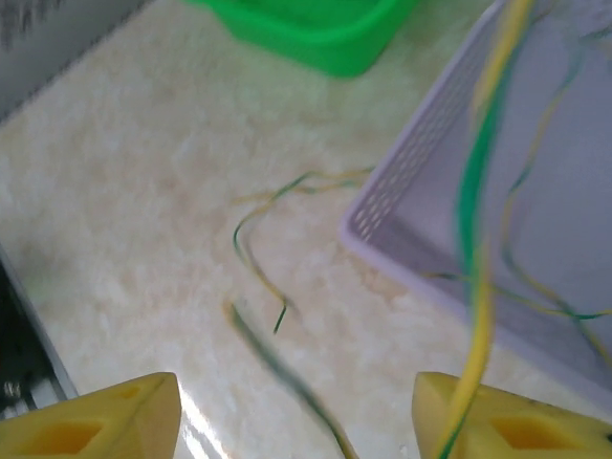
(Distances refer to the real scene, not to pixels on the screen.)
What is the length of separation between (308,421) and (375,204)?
18.2 cm

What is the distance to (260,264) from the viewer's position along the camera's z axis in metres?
0.389

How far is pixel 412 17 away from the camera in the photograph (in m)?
0.463

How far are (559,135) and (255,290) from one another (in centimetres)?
30.7

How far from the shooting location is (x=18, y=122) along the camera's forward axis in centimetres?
54.3

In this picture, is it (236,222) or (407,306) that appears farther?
(236,222)

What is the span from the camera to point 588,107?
0.377 meters

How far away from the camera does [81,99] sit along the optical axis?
532mm

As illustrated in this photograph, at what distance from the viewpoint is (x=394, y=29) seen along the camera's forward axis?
17.27 inches

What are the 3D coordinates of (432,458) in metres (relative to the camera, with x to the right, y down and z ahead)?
(0.026, 0.046, 0.083)

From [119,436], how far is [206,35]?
549mm

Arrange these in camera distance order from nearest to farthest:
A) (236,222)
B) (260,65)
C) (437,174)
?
1. (437,174)
2. (236,222)
3. (260,65)

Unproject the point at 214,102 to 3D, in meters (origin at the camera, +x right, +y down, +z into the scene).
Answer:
(-0.107, -0.148, 0.479)

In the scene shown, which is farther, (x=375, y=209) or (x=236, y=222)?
(x=236, y=222)

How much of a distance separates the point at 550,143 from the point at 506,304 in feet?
0.507

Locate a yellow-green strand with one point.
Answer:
(480, 244)

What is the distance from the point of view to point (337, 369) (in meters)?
0.339

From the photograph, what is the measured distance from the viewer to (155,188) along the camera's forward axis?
45.0 cm
